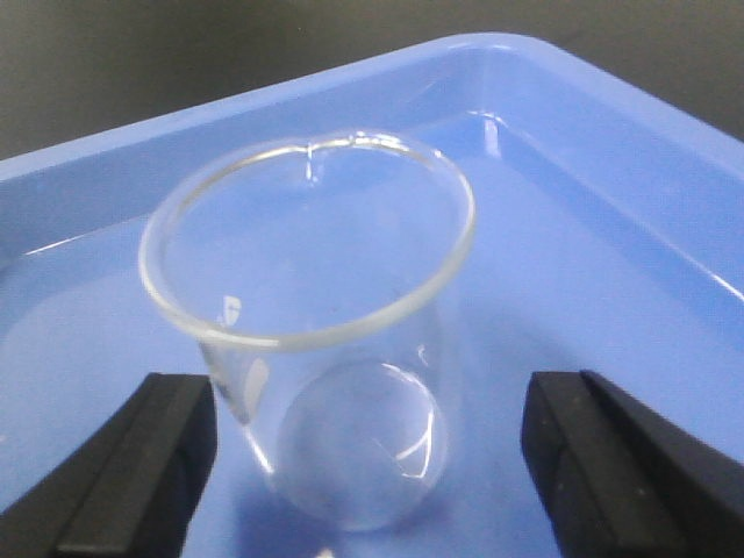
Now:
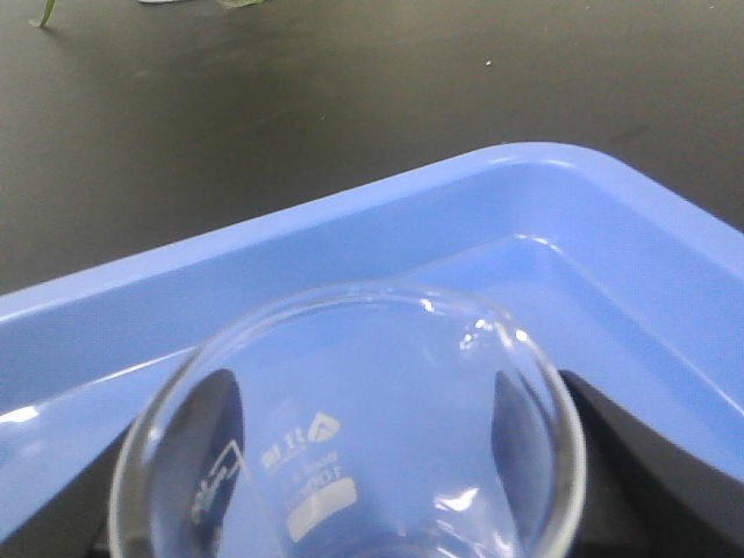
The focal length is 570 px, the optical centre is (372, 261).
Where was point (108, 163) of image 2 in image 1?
[95, 70]
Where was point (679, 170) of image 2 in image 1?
[607, 70]
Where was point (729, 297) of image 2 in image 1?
[627, 135]
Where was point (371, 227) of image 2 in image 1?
[347, 99]
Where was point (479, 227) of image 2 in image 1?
[437, 104]
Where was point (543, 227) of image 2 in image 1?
[490, 103]
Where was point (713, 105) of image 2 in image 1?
[640, 20]
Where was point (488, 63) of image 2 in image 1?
out of view
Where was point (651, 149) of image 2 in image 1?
[585, 55]
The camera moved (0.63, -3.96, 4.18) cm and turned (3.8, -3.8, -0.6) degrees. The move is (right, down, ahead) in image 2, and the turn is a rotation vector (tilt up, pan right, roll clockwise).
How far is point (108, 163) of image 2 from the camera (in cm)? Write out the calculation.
Same point in image 1: (95, 70)
Lens distortion: small
Corrected for the turn = (95, 70) rotated by (-3.8, 3.8, 0.6) degrees = (147, 113)
Disparity in y = 113 - 163 = -50 px
Pixels from centre = 113 - 261 = -148 px
Depth = (focal length · move down - pixels from centre · move ahead) / disparity = (570 · (-3.96) - (-148) · 4.18) / (-50) = (-2257.2 - (-618.64)) / (-50) = -1638.56 / (-50) = 32.8 cm
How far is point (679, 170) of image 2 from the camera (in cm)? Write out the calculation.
Same point in image 1: (607, 70)
Lens distortion: small
Corrected for the turn = (607, 70) rotated by (-3.8, 3.8, 0.6) degrees = (649, 109)
Disparity in y = 109 - 170 = -61 px
Pixels from centre = 109 - 261 = -152 px
Depth = (focal length · move down - pixels from centre · move ahead) / disparity = (570 · (-3.96) - (-152) · 4.18) / (-61) = (-2257.2 - (-635.36)) / (-61) = -1621.84 / (-61) = 26.6 cm
